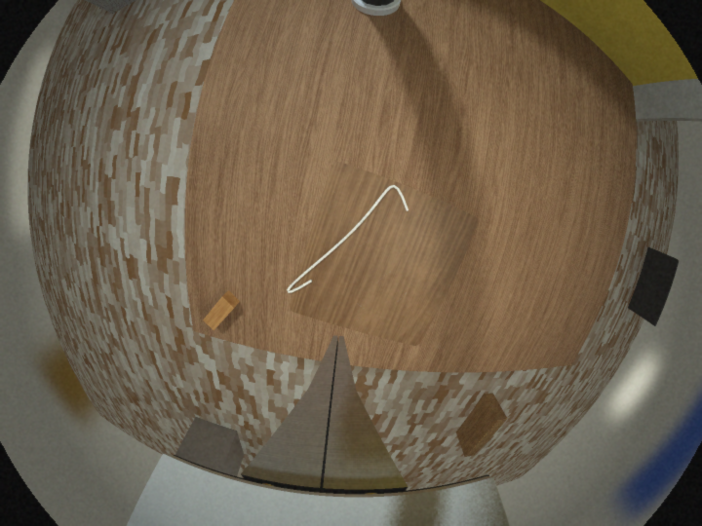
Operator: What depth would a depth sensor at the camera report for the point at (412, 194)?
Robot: 15.0 inches
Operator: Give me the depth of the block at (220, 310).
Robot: 16.5 inches
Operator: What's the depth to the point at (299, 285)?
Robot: 17.0 inches
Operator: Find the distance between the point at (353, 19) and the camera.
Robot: 11.0 inches
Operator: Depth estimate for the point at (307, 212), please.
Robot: 15.5 inches
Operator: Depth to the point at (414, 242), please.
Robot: 16.0 inches
